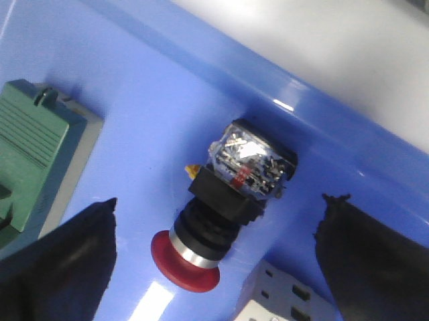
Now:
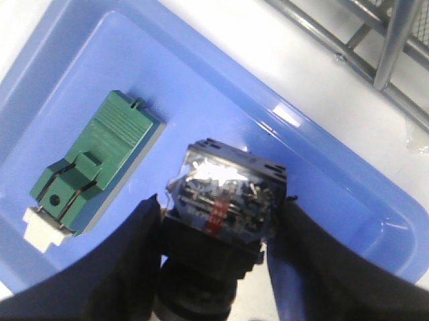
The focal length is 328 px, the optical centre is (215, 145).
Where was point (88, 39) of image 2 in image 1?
out of view
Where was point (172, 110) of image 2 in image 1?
[110, 98]
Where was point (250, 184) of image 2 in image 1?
moved
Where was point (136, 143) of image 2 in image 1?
[51, 158]
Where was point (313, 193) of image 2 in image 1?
hidden
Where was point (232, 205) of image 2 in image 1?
moved
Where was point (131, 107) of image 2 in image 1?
[35, 104]
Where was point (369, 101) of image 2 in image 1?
[413, 39]
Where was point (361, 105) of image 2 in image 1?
[400, 47]
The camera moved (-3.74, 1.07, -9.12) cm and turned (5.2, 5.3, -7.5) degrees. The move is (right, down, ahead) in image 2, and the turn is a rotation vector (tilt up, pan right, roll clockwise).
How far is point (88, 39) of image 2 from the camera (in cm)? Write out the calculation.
Same point in image 1: out of view, so can't triangulate
Estimated depth ≈ 28.5 cm
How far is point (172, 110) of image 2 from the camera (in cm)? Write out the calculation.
Same point in image 1: (110, 98)
Lens distortion: small
Corrected for the turn = (110, 98) rotated by (-5.2, -5.3, 7.5) degrees = (82, 111)
Disparity in x = 82 − 172 = -90 px
Pixels from centre = 82 − 215 = -133 px
Depth = (focal length × move right − pixels from centre × move ahead) ÷ disparity = (328 × (-3.74) − (-133) × (-9.12)) ÷ (-90) = (-1226.72 − 1212.96) ÷ (-90) = -2439.68 ÷ (-90) = 27.1 cm
